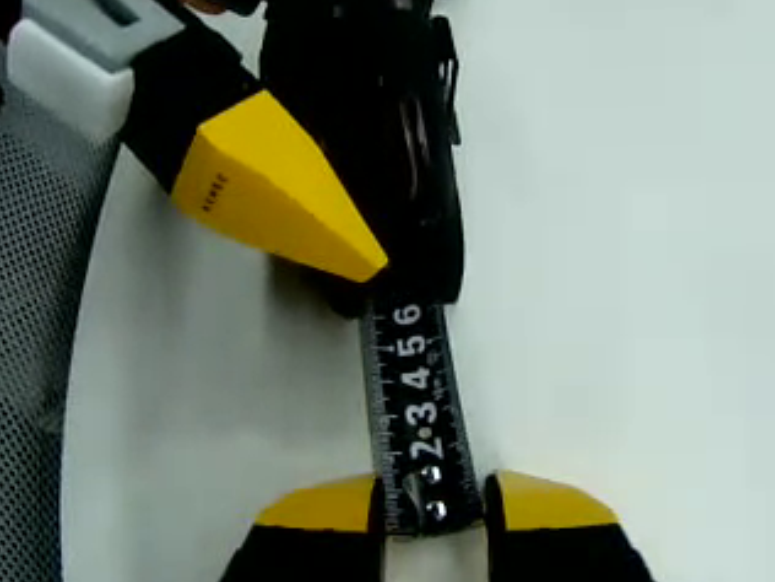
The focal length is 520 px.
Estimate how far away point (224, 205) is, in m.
0.104
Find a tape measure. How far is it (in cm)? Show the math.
Position in the image: (413, 391)
Endpoints: (368, 422), (460, 407)
Size in the image = √((460 − 368)² + (422 − 407)²) = 93 px
True size ≈ 2.3 cm
Distance = focal length × true size ÷ size in the image = 520 × 2.3 ÷ 93 = 12.9 cm
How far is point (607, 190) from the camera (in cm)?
17.8
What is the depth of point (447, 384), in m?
0.129
